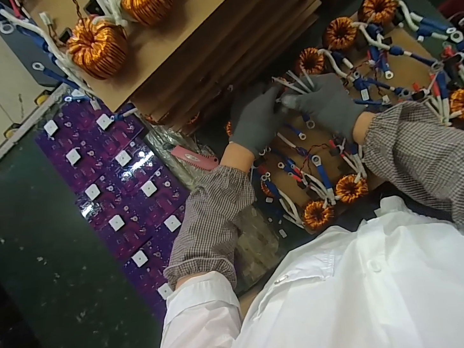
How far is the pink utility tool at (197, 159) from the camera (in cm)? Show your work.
Edges: (171, 151), (217, 166)
True size across the line of sight ~ 11.9 cm
Size in pixels = sqrt((217 - 171)**2 + (166 - 151)**2) = 48 px
Focal length ~ 240 px
Depth = focal length * true size / size in pixels = 240 * 11.9 / 48 = 59.5 cm
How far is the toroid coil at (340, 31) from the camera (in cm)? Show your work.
Edges: (341, 16), (341, 49)
True size across the line of sight ~ 6.6 cm
Size in pixels = 49 - 16 = 33 px
Depth = focal length * true size / size in pixels = 240 * 6.6 / 33 = 48.0 cm
